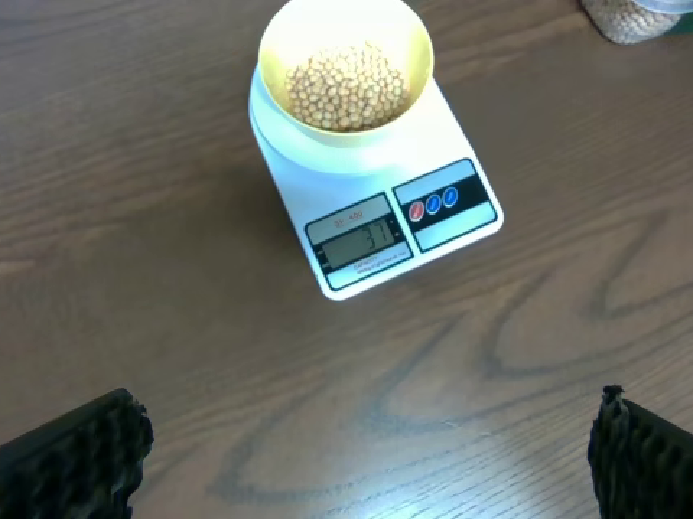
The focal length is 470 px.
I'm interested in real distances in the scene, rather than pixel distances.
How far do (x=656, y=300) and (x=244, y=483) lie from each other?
337mm

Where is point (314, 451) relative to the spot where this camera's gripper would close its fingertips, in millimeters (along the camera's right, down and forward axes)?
(-28, 103, 239)

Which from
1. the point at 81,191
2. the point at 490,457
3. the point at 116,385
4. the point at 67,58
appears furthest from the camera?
the point at 67,58

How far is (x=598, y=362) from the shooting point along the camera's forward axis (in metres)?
0.340

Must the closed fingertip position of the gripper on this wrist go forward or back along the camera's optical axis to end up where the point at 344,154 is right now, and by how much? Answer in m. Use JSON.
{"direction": "forward", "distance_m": 0.234}

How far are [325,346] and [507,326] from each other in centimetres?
13.8

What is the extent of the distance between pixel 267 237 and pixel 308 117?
0.097 metres

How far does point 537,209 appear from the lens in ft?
1.220

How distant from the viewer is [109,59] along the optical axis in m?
0.421

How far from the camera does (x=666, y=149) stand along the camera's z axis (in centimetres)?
38.1

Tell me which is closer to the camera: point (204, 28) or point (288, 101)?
point (288, 101)

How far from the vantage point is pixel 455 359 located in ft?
1.133

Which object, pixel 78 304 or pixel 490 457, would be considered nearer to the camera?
pixel 490 457

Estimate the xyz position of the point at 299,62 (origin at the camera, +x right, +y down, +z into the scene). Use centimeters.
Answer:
(-3.5, -14.9, 35.6)

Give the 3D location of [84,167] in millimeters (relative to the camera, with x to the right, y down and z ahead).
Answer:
(-214, -75, 396)

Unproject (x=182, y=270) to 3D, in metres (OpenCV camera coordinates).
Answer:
(-0.126, 0.008, 0.371)

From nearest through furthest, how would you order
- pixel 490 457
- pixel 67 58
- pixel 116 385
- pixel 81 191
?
pixel 490 457 < pixel 116 385 < pixel 81 191 < pixel 67 58

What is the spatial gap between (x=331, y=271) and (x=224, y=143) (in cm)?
14.7

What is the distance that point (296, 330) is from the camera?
355 mm

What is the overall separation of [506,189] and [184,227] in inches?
10.27

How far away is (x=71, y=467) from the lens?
0.248 ft

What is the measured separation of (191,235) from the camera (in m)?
0.377

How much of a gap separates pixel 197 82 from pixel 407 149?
196 millimetres

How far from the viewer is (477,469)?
326 mm

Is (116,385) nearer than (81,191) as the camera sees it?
Yes

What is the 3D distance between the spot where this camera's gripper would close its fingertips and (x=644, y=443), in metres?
0.050

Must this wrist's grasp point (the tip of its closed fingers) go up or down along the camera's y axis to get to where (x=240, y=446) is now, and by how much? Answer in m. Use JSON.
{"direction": "down", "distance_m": 0.099}
